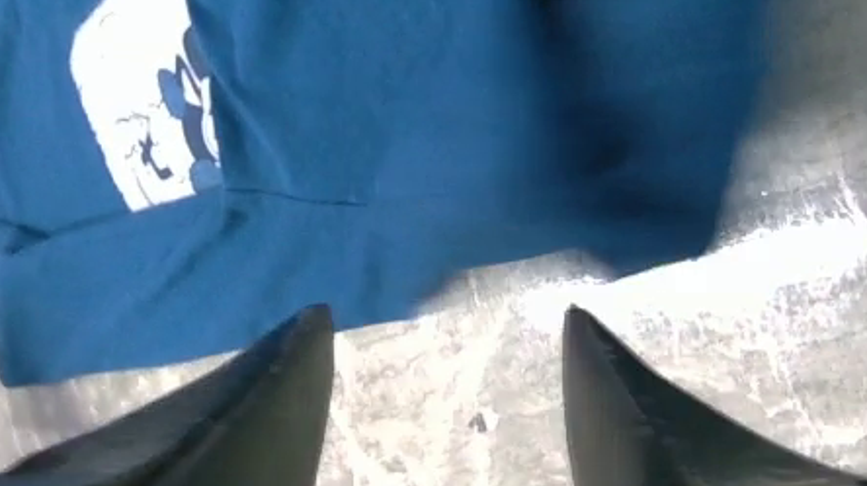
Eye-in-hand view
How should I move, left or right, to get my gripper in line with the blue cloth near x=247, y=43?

Left.

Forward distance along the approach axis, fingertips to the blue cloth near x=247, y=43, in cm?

16.9 cm.

